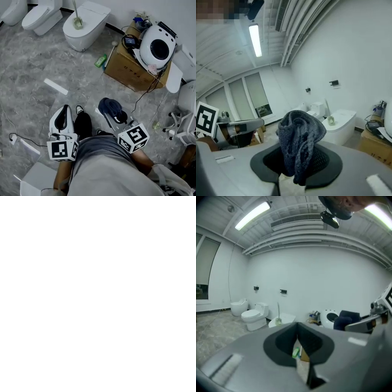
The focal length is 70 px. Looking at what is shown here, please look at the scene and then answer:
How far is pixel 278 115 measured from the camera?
3116 millimetres

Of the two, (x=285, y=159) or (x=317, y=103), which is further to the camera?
(x=317, y=103)

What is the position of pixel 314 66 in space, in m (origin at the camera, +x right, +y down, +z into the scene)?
(0.586, -0.927, 1.779)

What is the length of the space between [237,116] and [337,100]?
4.07 metres

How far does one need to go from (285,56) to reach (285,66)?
2.477 feet

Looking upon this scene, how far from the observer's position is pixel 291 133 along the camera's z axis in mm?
75

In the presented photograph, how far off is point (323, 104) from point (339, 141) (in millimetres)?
1008

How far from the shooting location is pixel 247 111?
2.82 metres

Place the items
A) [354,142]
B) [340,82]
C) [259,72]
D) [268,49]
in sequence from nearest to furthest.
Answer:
[354,142] → [340,82] → [268,49] → [259,72]

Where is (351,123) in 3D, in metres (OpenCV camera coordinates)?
(0.995, 0.424, 0.836)

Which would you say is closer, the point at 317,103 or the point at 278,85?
the point at 317,103

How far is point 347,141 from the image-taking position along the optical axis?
33.11 inches

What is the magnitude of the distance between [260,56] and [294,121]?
313.0 cm

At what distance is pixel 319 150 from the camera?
0.06m

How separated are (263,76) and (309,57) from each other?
225.3 cm

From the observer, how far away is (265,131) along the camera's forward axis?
7.893ft

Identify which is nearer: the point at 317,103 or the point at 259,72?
the point at 317,103

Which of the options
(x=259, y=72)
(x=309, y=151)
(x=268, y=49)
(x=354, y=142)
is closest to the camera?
(x=309, y=151)

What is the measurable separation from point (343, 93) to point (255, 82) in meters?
3.42

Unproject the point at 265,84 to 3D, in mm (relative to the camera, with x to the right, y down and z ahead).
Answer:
(-1372, -667, 2997)

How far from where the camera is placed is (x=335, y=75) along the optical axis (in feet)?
4.16

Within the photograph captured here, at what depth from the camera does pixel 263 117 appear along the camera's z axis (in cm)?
293.6

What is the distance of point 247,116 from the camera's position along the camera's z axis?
2.81 metres
